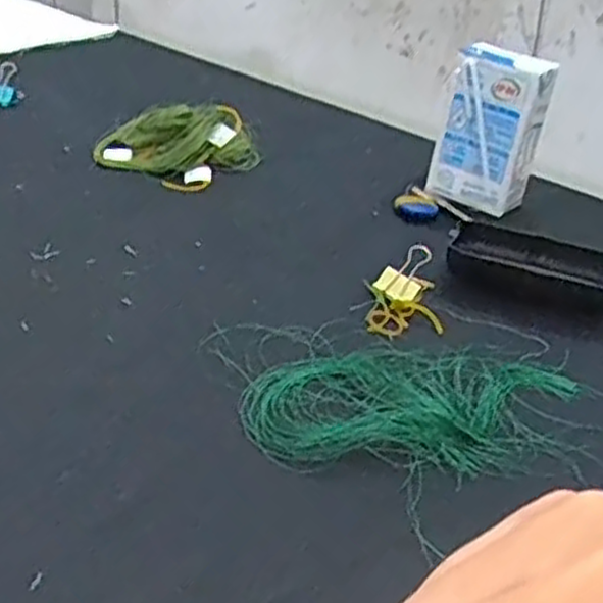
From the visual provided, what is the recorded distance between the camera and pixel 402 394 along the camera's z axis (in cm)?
38.3

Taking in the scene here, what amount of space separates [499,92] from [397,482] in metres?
0.310

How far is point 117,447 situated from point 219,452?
4.4 cm

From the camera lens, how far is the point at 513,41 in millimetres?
1211

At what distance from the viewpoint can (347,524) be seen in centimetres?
32.3

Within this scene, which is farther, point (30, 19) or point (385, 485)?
point (30, 19)

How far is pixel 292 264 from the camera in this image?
1.634ft

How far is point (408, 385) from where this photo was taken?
388 mm

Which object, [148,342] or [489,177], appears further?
[489,177]

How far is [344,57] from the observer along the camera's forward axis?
1.501m

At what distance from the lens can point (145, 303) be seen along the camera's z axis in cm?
44.4

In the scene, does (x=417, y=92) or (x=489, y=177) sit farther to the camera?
(x=417, y=92)

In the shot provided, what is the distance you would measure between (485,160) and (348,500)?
0.314 metres

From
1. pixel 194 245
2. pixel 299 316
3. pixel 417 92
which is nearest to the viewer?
pixel 299 316

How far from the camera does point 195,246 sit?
507 millimetres

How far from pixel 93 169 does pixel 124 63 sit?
23.0cm

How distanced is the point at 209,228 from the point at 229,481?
0.751 ft

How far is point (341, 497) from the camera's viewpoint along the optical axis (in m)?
0.336

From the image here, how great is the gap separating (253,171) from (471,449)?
0.990ft

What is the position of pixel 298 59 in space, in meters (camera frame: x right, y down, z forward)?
(-0.006, -0.469, 1.596)

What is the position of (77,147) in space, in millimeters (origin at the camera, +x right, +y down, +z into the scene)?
(-166, -114, 605)

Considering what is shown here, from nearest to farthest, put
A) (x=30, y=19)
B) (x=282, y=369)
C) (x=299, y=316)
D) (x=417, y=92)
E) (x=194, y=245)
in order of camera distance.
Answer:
(x=282, y=369) → (x=299, y=316) → (x=194, y=245) → (x=30, y=19) → (x=417, y=92)

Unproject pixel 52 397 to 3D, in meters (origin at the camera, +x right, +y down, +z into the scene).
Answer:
(-0.114, 0.044, 0.370)
